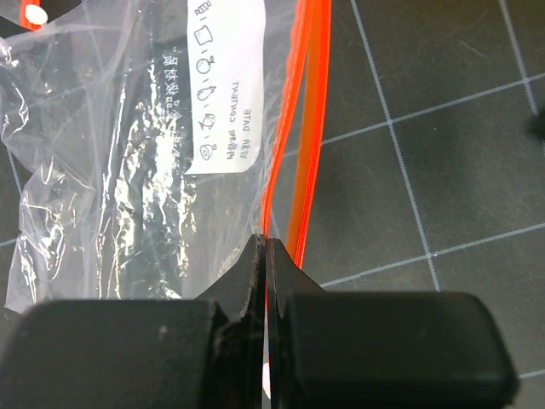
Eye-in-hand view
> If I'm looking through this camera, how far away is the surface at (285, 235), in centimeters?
27 centimeters
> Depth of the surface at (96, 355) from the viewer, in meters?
0.03 meters
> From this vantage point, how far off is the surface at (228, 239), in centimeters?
27 centimeters
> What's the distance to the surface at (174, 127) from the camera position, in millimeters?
261 millimeters
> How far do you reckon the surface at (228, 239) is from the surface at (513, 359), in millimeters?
239 millimeters
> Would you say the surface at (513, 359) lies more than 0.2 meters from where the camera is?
yes
